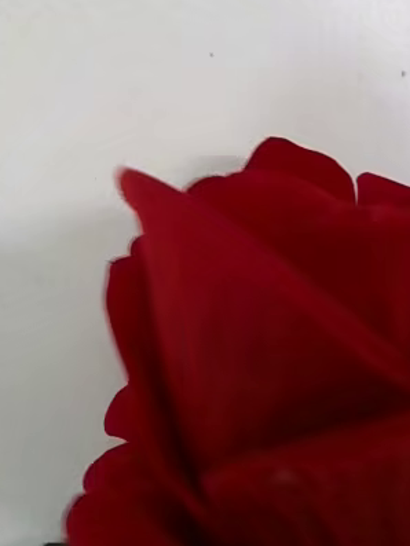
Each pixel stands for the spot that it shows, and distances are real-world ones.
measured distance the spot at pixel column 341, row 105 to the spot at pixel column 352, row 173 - 0.5 inches.
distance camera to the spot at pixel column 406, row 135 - 4.1 inches.
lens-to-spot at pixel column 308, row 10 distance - 3.9 inches.
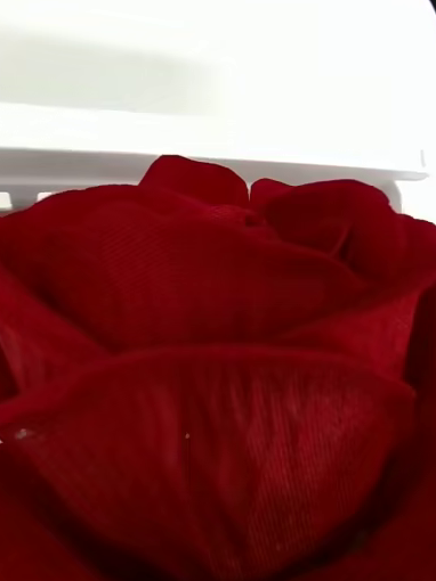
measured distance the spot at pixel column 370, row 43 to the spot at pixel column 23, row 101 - 10.1 inches.
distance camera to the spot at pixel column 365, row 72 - 13.3 inches.
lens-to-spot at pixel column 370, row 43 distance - 13.5 inches.
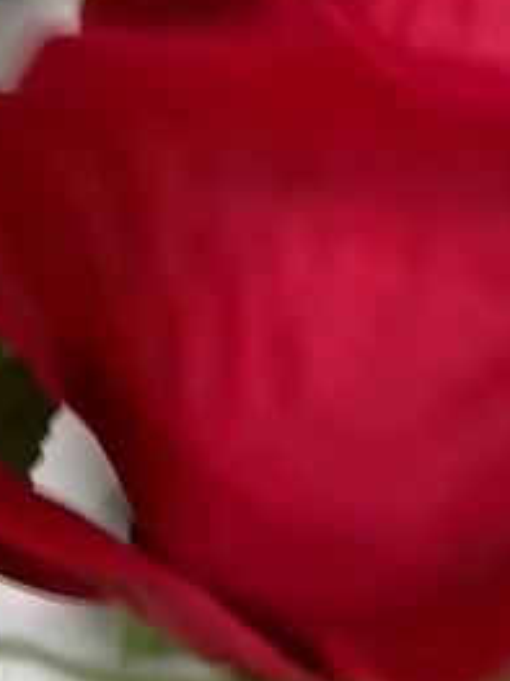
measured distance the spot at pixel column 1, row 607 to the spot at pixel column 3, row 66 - 2.6 inches.
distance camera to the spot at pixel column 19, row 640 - 4.9 inches.
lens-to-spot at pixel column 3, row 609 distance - 4.9 inches.
